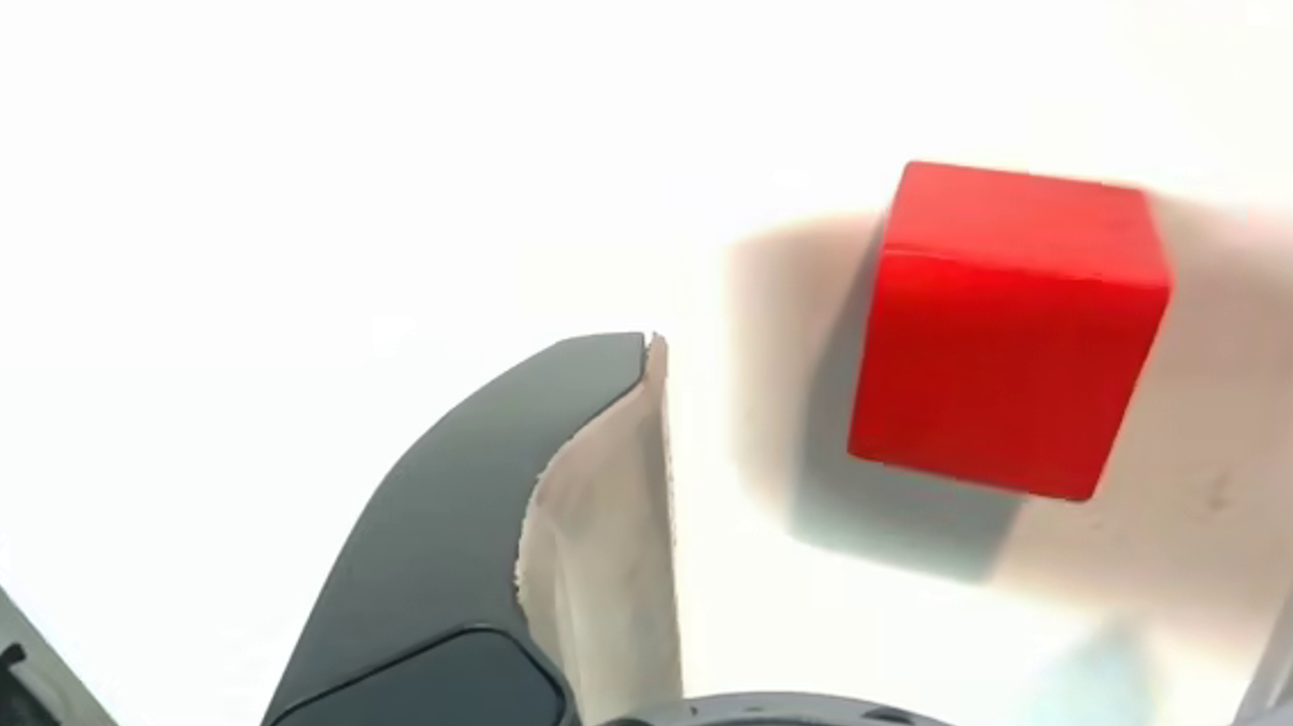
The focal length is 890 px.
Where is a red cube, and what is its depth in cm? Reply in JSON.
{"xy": [1020, 294], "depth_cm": 11.9}
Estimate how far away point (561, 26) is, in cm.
16.3
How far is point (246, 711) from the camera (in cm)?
37.9
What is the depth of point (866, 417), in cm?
13.8
